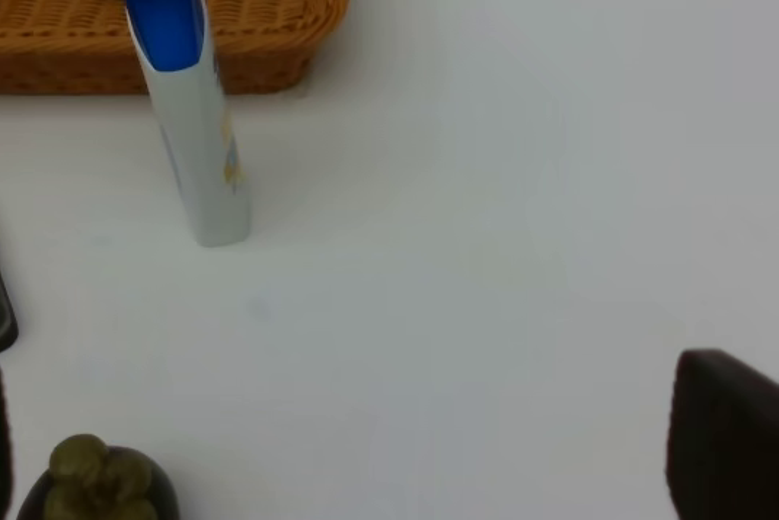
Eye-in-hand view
Query: fingertips to the white bottle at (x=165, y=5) under 600 millimetres? Return a boolean.
Result: True
